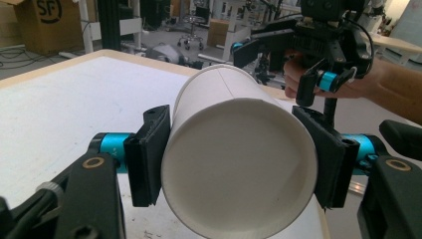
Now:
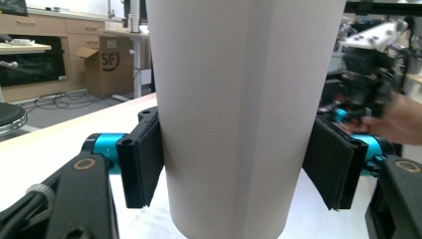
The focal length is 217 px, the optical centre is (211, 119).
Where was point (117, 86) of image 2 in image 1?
[64, 41]
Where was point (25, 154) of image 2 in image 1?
out of view
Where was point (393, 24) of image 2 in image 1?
out of view
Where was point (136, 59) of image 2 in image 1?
[82, 9]
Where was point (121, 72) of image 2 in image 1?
[66, 24]
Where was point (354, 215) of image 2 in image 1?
hidden
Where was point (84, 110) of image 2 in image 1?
[24, 70]
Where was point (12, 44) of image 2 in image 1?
out of view
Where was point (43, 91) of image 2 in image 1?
out of view
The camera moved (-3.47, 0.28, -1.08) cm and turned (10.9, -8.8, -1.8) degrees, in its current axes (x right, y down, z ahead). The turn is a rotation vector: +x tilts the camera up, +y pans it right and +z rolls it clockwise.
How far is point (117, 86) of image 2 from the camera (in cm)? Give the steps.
In image 1: (64, 41)
Lens distortion: small
With the camera's turn undone = (64, 41) rotated by (-10.9, 8.8, 1.8) degrees = (115, 86)
Parallax in x = 115 − 117 = -2 px, too small to triangulate
Depth ≈ 251.5 cm
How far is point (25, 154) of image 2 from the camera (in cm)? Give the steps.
In image 1: out of view, so can't triangulate
Depth ≈ 31.0 cm
